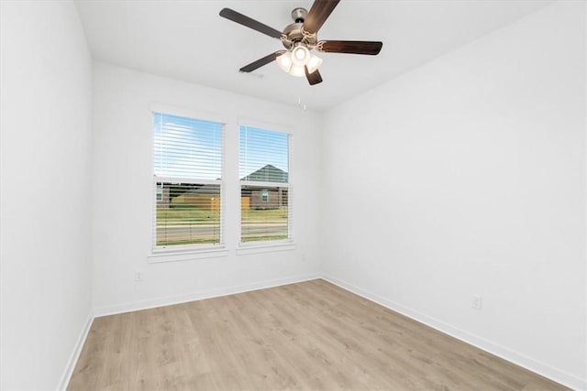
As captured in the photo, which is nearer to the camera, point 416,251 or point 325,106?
point 416,251

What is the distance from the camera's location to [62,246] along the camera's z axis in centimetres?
189

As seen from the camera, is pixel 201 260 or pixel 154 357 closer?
pixel 154 357

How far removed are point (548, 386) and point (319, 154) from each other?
12.3 ft

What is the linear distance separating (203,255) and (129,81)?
232cm

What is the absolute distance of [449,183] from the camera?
9.19 feet

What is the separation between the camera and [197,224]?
12.2 feet

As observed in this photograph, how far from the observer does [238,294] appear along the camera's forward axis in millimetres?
3832

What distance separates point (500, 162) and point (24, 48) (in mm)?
3290

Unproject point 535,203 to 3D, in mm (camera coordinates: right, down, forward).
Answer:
(1938, 66, 2201)

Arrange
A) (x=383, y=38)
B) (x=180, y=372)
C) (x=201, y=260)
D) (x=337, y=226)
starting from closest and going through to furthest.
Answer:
(x=180, y=372)
(x=383, y=38)
(x=201, y=260)
(x=337, y=226)

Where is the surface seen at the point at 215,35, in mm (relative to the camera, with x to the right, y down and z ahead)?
(-722, -1495, 2557)

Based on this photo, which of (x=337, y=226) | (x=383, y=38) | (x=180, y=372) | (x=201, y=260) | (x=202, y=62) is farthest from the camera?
(x=337, y=226)

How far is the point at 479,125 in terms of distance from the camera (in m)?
2.56

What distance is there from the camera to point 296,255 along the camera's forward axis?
4.48 meters

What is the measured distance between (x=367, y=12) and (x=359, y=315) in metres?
3.03

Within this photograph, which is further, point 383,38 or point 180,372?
point 383,38

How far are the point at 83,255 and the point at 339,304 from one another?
9.38 feet

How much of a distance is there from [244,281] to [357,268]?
1.64m

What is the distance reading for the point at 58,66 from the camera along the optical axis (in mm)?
1762

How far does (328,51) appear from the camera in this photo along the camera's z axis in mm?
2156

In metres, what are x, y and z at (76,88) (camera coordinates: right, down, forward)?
(-1.80, -0.89, 2.28)

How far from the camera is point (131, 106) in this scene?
3.26 m
